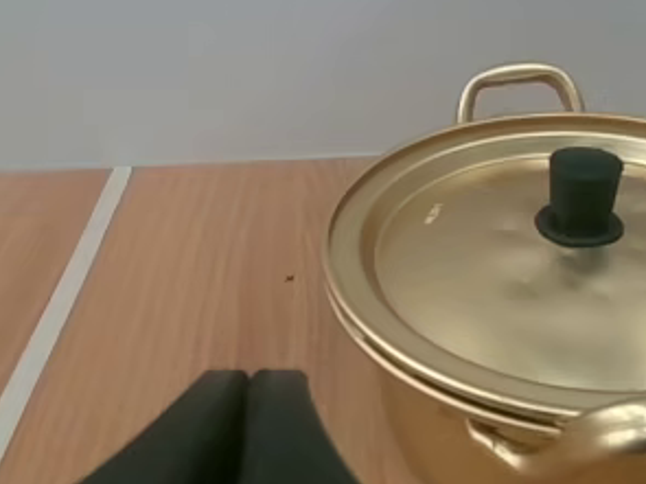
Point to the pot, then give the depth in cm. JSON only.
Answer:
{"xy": [598, 327], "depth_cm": 23.7}

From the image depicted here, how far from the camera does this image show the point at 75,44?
45.8 cm

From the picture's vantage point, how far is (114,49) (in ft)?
1.505

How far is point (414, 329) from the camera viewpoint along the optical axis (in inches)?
9.87

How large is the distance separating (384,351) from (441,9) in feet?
0.822

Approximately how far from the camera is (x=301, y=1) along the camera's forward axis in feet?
1.435

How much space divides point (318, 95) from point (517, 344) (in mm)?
264

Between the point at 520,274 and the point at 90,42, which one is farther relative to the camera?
the point at 90,42

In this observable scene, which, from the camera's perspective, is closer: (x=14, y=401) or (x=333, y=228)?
(x=333, y=228)

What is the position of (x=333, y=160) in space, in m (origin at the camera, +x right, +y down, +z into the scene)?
(0.006, -0.047, 0.490)

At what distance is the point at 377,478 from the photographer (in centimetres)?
29.4

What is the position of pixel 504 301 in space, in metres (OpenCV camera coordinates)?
(0.053, 0.017, 0.250)

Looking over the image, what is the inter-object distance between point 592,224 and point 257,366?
0.149 meters

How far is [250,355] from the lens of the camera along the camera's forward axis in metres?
0.352

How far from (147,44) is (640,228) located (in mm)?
289

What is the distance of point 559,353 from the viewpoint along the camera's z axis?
0.763ft

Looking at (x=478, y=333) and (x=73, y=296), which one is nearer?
(x=478, y=333)

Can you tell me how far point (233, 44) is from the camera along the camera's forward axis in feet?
1.489
